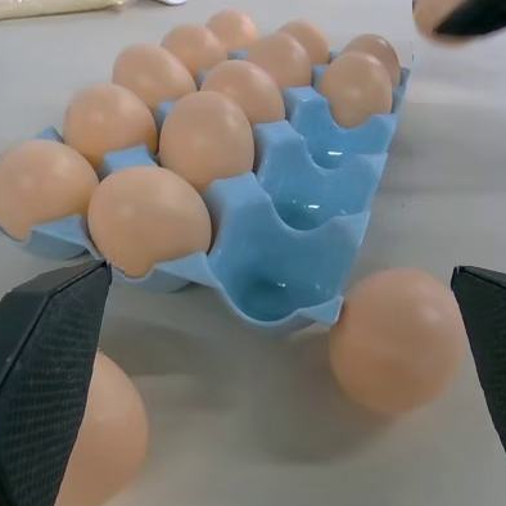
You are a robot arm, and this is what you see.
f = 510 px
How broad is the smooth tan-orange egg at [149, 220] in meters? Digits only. 0.039
